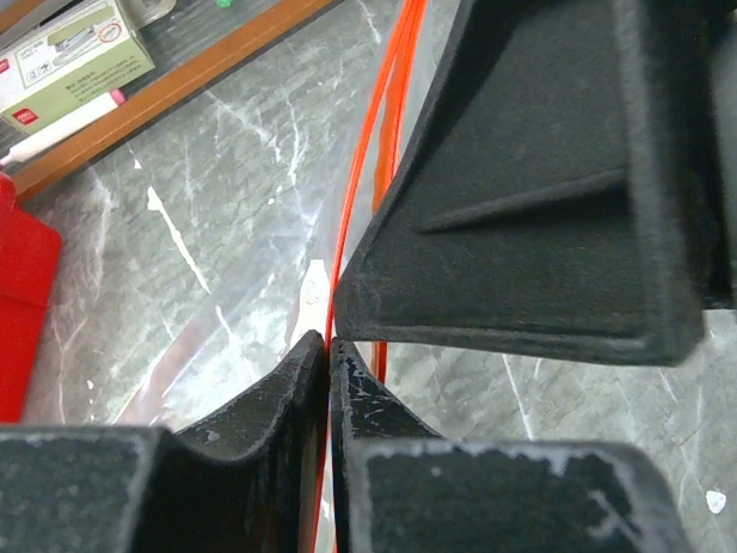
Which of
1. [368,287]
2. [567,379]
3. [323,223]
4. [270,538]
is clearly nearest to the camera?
[270,538]

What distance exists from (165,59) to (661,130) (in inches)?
15.86

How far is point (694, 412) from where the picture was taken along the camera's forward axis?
273 mm

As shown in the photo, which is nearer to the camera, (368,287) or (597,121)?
(597,121)

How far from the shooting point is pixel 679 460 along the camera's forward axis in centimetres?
26.7

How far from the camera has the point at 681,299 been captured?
66mm

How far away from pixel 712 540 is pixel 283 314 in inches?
10.09

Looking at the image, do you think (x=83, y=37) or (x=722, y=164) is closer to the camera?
(x=722, y=164)

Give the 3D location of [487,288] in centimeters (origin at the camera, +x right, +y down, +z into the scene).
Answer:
(2.2, 0.2, 9.7)

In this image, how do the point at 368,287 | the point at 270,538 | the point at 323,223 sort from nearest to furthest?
the point at 270,538
the point at 368,287
the point at 323,223

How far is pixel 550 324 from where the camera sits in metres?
0.088

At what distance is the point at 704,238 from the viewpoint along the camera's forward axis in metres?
0.069

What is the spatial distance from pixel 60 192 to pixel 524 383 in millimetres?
364

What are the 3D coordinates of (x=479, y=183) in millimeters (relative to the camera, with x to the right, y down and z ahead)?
(20, -17, 97)

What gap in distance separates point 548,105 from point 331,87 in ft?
1.030

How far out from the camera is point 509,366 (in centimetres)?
29.6

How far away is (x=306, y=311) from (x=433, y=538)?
0.983 ft

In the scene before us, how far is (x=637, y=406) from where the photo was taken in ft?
0.913

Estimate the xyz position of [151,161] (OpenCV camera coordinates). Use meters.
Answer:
(-0.165, -0.087, 0.383)

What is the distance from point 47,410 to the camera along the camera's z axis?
33.6cm

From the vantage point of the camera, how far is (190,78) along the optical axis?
1.212 feet

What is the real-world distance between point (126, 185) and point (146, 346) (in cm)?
12.8

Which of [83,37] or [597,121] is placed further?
[83,37]
